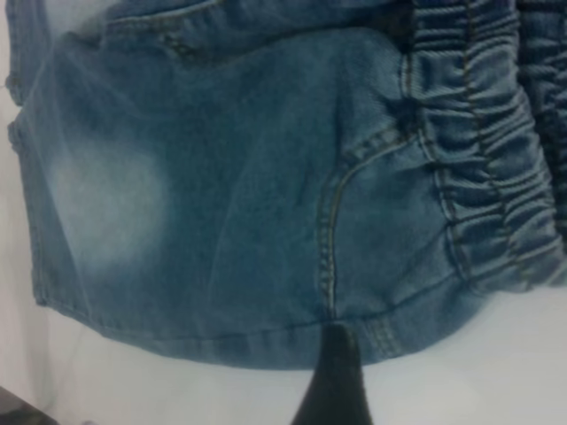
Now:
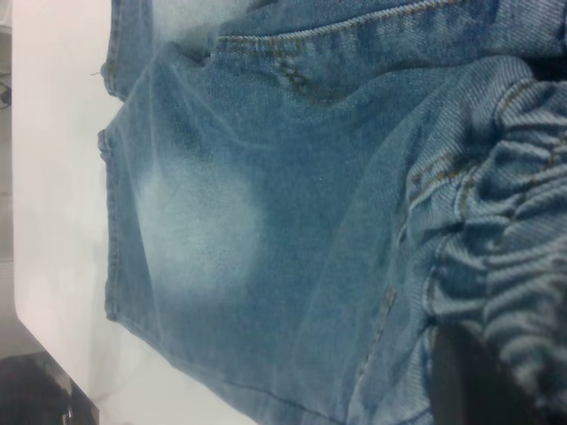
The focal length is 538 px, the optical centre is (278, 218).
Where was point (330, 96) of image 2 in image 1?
[209, 58]
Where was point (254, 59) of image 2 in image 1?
[140, 37]
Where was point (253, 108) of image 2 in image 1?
[146, 82]
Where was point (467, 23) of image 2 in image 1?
out of view
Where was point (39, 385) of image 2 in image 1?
out of view
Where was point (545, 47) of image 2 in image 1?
out of view
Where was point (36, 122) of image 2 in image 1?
out of view
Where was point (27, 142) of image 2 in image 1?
out of view
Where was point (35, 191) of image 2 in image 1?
out of view
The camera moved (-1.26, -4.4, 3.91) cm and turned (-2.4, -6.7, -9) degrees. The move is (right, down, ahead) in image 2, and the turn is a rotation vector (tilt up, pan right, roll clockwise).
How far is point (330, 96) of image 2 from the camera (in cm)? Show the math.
Match in image 1: (209, 58)
Lens distortion: small
With the camera's turn undone = (209, 58) rotated by (2.4, 6.7, 9) degrees = (299, 30)
Shift in y = 30 - 96 = -66 px
Pixels from centre = 30 - 218 = -188 px
Depth = (focal length * move down - pixels from centre * move ahead) / shift = (538 * (-4.4) - (-188) * 3.91) / (-66) = (-2367.2 - (-735.08)) / (-66) = -1632.12 / (-66) = 24.7 cm
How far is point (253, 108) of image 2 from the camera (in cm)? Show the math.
Match in image 1: (146, 82)
Lens distortion: small
With the camera's turn undone = (146, 82) rotated by (2.4, 6.7, 9) degrees = (234, 47)
Shift in y = 47 - 108 = -61 px
Pixels from centre = 47 - 218 = -171 px
Depth = (focal length * move down - pixels from centre * move ahead) / shift = (538 * (-4.4) - (-171) * 3.91) / (-61) = (-2367.2 - (-668.61)) / (-61) = -1698.59 / (-61) = 27.8 cm
